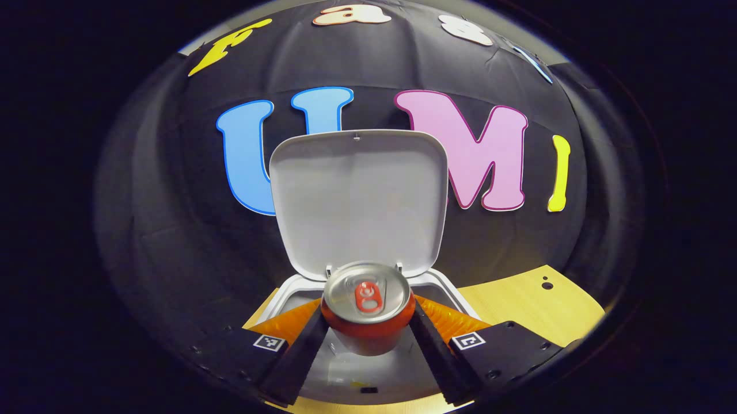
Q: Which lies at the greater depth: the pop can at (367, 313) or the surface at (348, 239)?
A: the surface at (348, 239)
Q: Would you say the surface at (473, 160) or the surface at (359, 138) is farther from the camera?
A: the surface at (473, 160)
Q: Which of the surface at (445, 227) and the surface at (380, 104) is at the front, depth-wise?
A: the surface at (380, 104)
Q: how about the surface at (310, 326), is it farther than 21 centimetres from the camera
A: no
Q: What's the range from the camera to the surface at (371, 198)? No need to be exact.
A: 19 centimetres
